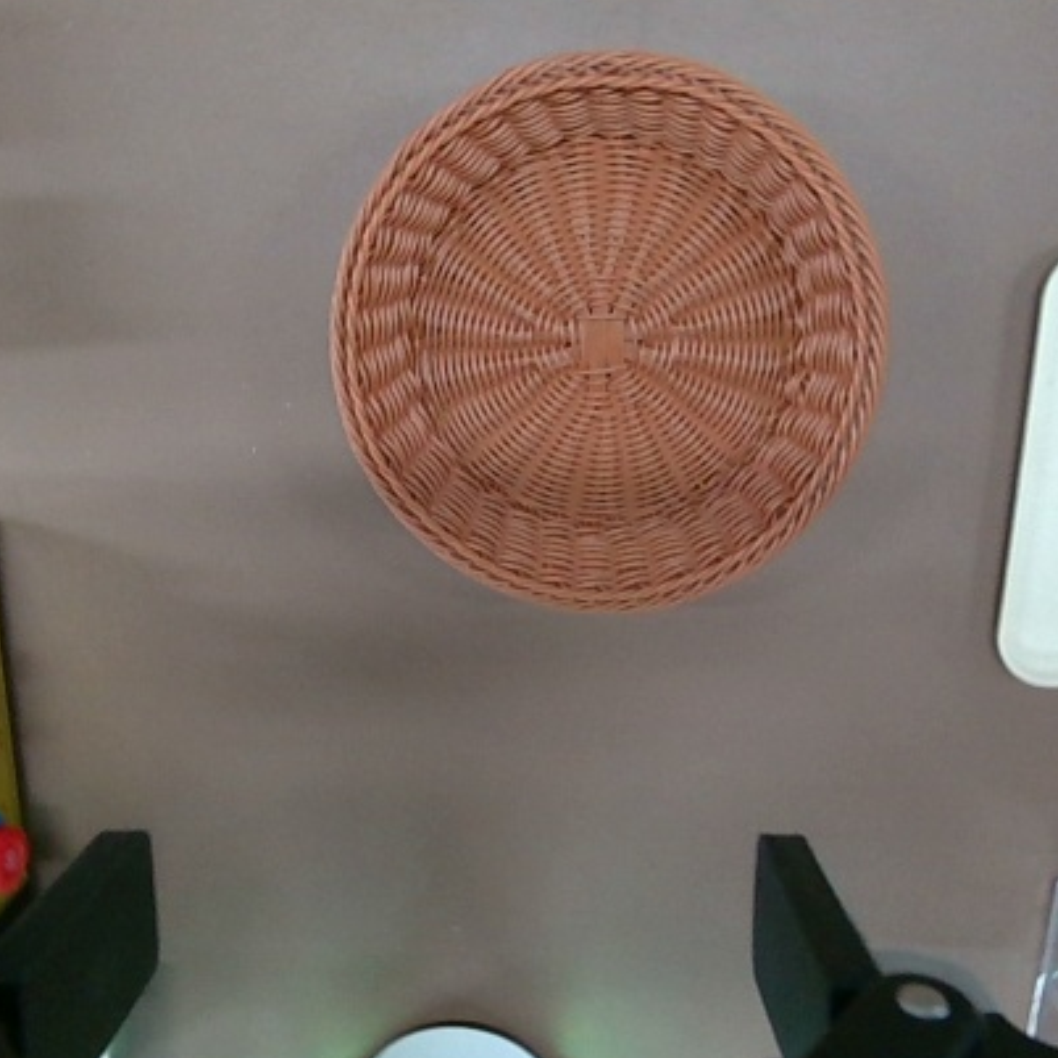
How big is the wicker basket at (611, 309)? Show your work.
True size ≈ 29.0 cm
Opposite edges: (609, 53), (609, 609)
Apparent size = 609 - 53 = 556 px
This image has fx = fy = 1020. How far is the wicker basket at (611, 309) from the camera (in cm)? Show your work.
Depth = focal length · true size / apparent size = 1020 · 29.0 / 556 = 53.2 cm
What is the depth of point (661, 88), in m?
0.502
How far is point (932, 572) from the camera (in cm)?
62.0
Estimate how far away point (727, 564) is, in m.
0.572
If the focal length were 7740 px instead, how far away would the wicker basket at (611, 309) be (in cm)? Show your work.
Depth = focal length · true size / apparent size = 7740 · 29.0 / 556 = 403.7 cm
